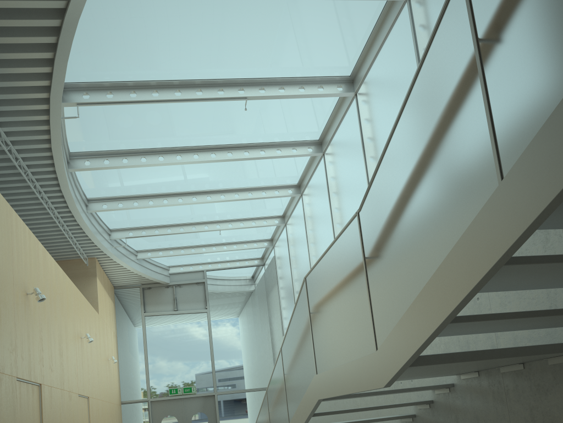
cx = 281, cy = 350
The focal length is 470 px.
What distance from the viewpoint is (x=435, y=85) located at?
224 cm

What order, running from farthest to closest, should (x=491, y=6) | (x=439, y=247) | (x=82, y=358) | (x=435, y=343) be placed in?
(x=82, y=358) → (x=435, y=343) → (x=439, y=247) → (x=491, y=6)

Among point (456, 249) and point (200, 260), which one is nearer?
point (456, 249)

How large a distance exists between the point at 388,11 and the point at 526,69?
5.25 m

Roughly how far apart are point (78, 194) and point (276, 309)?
655cm

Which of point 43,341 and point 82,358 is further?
point 82,358

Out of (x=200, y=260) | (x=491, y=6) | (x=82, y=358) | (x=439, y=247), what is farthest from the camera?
(x=200, y=260)

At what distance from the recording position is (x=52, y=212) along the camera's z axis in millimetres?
8715

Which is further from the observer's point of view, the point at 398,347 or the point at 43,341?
the point at 43,341

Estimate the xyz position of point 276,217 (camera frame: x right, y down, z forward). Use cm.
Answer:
(-13, -343, 1197)

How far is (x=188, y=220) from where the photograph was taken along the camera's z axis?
37.0 ft

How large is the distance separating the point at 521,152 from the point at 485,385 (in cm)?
316

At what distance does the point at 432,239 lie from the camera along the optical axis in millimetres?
2379

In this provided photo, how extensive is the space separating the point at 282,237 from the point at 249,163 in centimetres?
352

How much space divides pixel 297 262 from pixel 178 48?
19.3 feet

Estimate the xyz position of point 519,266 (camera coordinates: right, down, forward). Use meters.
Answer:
(1.06, -0.38, 2.08)

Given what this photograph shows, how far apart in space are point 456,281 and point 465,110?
2.41ft

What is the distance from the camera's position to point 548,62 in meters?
1.58

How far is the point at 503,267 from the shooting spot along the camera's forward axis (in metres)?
2.08

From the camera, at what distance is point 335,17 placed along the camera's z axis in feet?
19.0

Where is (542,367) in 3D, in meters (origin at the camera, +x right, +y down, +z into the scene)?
(2.11, 0.13, 3.77)

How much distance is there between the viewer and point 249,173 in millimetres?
9453

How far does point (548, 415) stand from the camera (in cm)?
376
